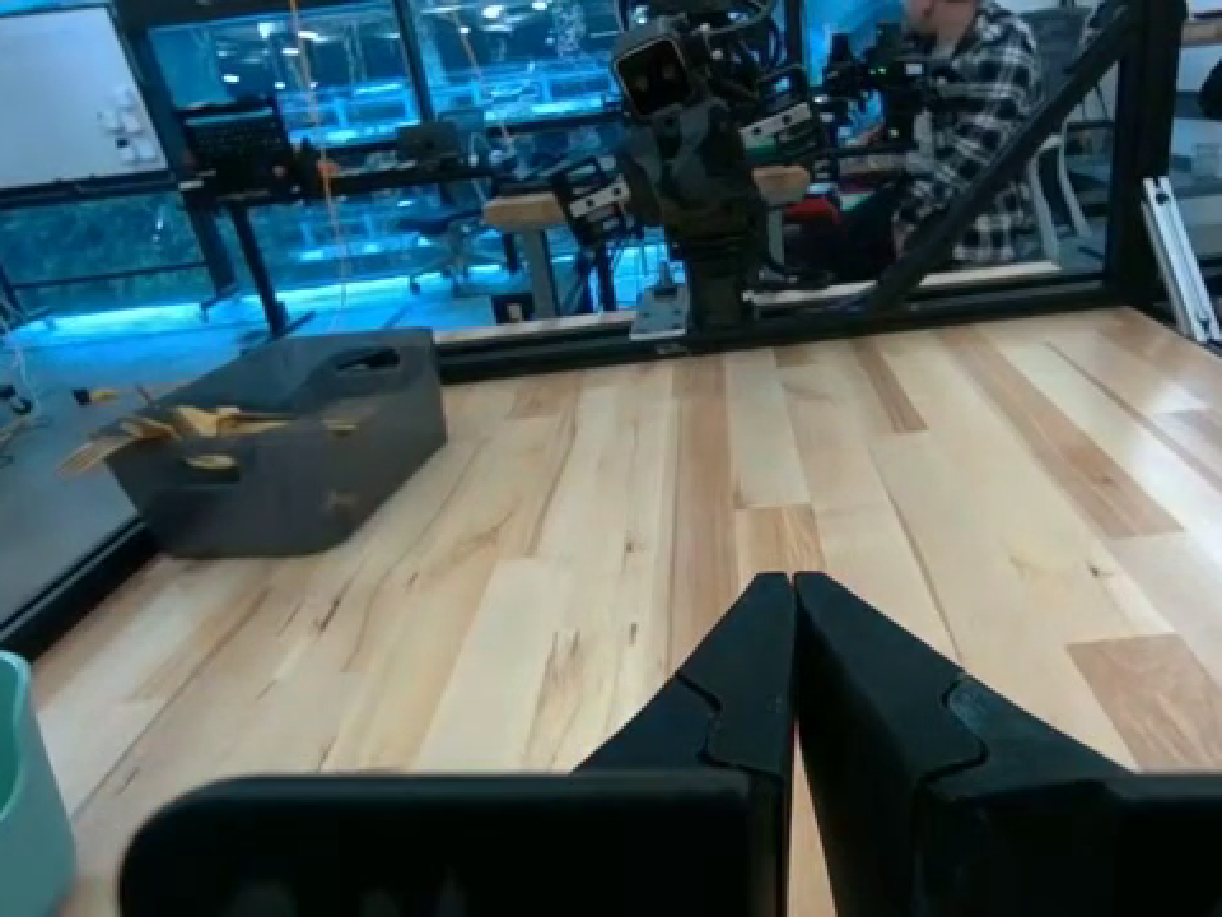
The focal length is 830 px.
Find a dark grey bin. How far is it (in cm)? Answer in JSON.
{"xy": [278, 508], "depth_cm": 46.5}
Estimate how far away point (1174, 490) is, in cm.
43.3
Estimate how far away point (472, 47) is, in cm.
355.4
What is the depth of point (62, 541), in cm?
241.7
